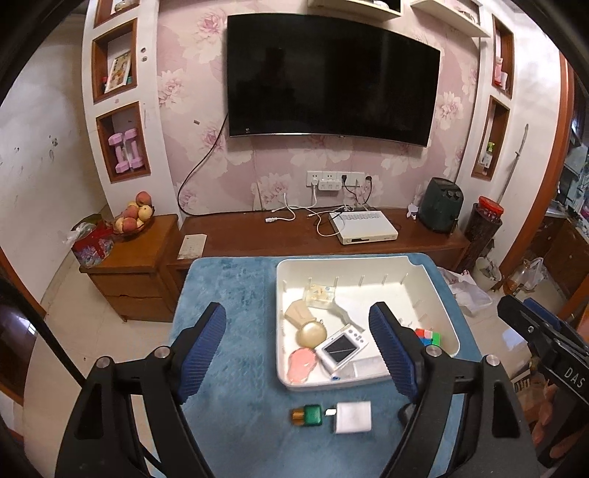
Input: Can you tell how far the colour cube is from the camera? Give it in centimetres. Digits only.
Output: 32.9
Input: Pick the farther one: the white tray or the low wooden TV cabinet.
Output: low wooden TV cabinet
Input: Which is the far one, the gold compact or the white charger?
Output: gold compact
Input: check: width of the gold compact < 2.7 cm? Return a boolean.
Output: False
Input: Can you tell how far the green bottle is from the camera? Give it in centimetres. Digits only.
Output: 25.5
